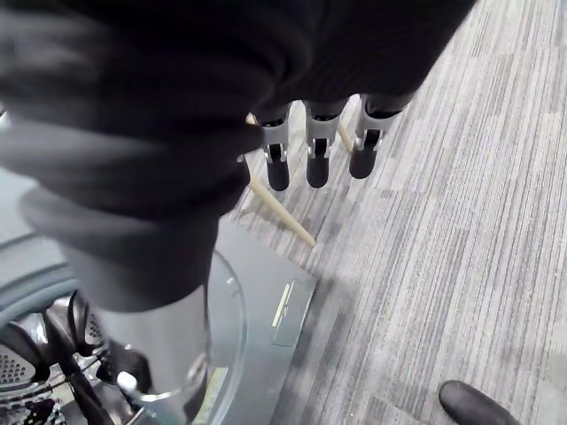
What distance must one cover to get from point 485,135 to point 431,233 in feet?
0.908

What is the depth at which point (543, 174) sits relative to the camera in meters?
0.557

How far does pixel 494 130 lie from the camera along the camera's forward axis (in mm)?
650

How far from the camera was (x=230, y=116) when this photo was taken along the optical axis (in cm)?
5.5

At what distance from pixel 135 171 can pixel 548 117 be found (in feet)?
2.849

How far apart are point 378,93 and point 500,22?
1.070 metres

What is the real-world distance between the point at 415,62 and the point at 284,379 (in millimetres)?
641

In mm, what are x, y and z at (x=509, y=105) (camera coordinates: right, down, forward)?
(567, -285, 659)

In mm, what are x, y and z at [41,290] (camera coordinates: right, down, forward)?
(-245, 69, 301)

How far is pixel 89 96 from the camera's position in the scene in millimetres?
44

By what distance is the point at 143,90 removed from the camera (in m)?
0.045

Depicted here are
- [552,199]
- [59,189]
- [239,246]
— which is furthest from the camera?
[552,199]

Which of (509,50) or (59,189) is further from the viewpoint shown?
(509,50)

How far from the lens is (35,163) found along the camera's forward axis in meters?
0.050

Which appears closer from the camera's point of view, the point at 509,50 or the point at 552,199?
the point at 552,199

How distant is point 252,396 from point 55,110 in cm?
56.9

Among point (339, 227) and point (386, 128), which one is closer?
point (386, 128)

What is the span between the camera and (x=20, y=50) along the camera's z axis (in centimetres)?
4.1

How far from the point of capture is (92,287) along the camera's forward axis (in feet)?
0.222

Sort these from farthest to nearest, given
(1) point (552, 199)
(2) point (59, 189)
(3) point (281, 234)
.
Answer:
(3) point (281, 234)
(1) point (552, 199)
(2) point (59, 189)

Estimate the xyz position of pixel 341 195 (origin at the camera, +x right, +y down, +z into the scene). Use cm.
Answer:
(19.9, -8.6, 77.8)

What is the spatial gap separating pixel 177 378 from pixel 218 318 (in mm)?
353

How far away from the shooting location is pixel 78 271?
66 millimetres
